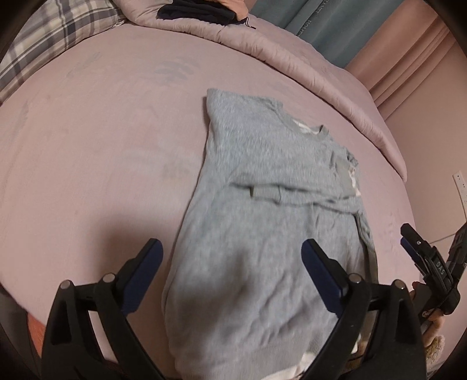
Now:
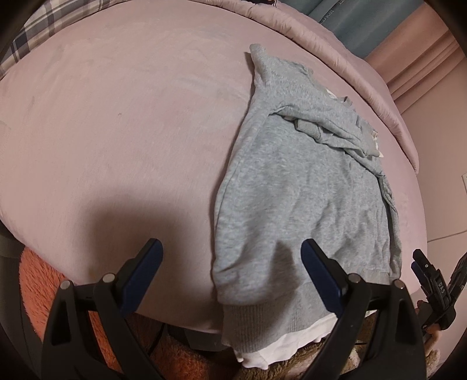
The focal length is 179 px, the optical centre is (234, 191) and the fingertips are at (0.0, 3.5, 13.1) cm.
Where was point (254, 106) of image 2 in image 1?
[200, 188]
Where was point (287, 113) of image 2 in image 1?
[240, 183]
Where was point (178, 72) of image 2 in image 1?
[125, 148]
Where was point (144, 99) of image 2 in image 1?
[94, 191]
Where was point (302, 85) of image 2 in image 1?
[262, 137]
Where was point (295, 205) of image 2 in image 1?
[241, 291]
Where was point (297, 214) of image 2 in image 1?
[243, 298]
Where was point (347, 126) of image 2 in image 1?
[315, 177]
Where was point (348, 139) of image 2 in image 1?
[316, 192]
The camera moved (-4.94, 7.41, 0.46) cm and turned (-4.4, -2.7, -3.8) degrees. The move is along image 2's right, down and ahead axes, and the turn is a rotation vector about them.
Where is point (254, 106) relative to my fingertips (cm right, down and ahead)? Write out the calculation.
In image 1: (200, 188)
Lens distortion: too large to triangulate
Depth ≈ 19.1 cm
Right of the camera ≈ 2.3 cm
Down from the camera ≈ -9.8 cm
From the fingertips = (right, down, depth) - fingertips = (2.3, -9.8, 19.1) - (0.0, 3.5, 13.1) = (2.3, -13.3, 6.0) cm
Would closing now pinch that exact spot? no
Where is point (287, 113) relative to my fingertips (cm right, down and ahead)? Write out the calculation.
In image 1: (240, 183)
Lens distortion: too large to triangulate
Depth ≈ 20.8 cm
Right of the camera ≈ 6.8 cm
Down from the camera ≈ -10.1 cm
From the fingertips = (right, down, depth) - fingertips = (6.8, -10.1, 20.8) - (0.0, 3.5, 13.1) = (6.8, -13.6, 7.7) cm
Would closing now pinch that exact spot? no
